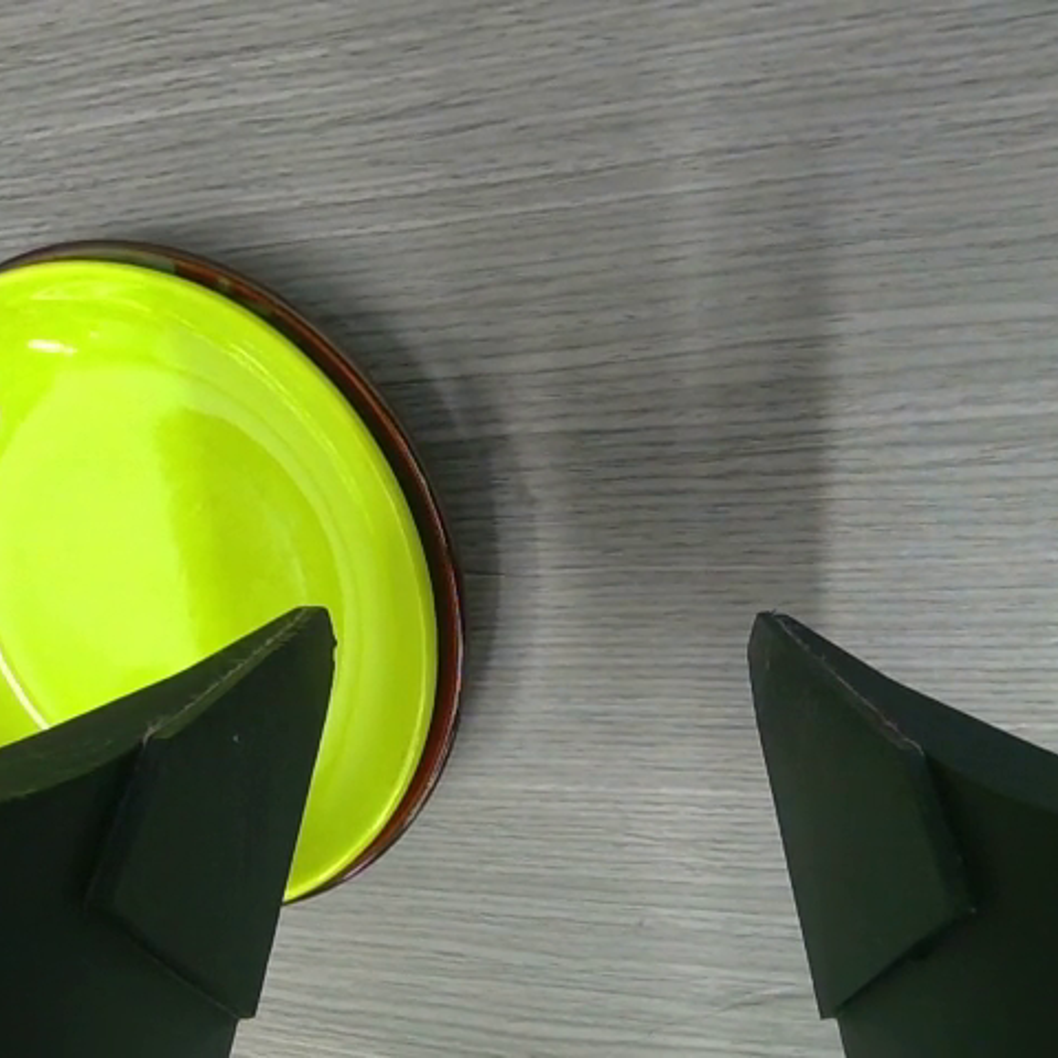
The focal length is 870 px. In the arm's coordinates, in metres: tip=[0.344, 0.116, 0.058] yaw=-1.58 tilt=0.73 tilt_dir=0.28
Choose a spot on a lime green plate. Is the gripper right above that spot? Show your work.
Lime green plate: pixel (104, 472)
Spot straight below the gripper: (586, 576)
Error right in the image ~ -0.111 m
Error up in the image ~ 0.021 m
Image right, in the arm's axes = (cos(yaw), sin(yaw)) = (cos(-1.58), sin(-1.58)) = (-0.009, -1.000)
Image up, in the arm's axes = (-sin(yaw), cos(yaw)) = (1.000, -0.009)
Move = error right * image right + error up * image up = -0.111 * (-0.009, -1.000) + 0.021 * (1.000, -0.009) = (0.022, 0.111) m
Goal = tip + move = (0.344, 0.116) + (0.022, 0.111) = (0.366, 0.227) m
Length of the move = sqrt(0.022**2 + 0.111**2) = 0.113 m
Lined up (within 0.02 m)? 0.113 >= 0.02, so no
